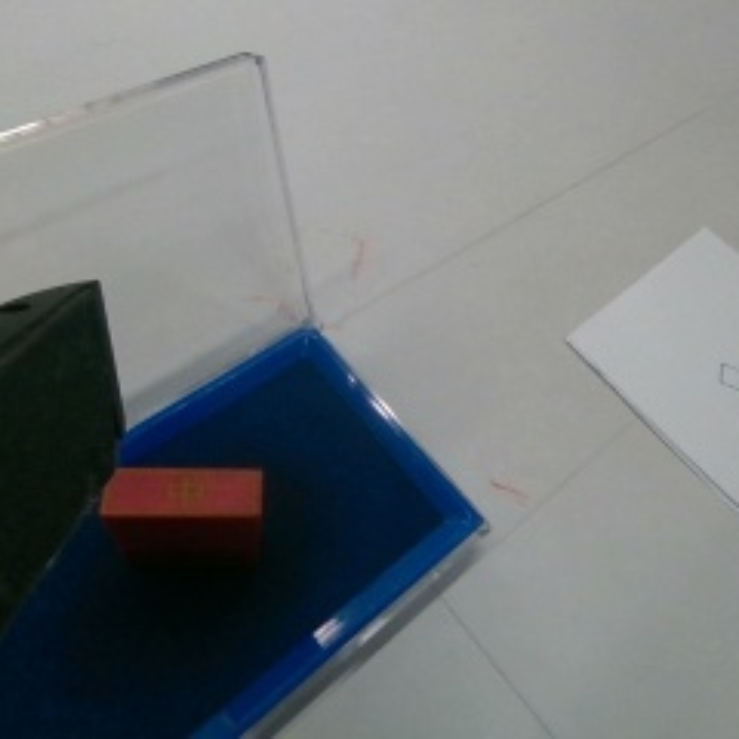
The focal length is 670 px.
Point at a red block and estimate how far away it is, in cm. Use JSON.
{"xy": [180, 512], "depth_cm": 13.9}
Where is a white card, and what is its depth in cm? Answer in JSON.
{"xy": [737, 417], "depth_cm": 24.9}
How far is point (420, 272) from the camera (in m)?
0.255
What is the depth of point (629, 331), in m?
0.260
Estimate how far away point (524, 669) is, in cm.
19.0
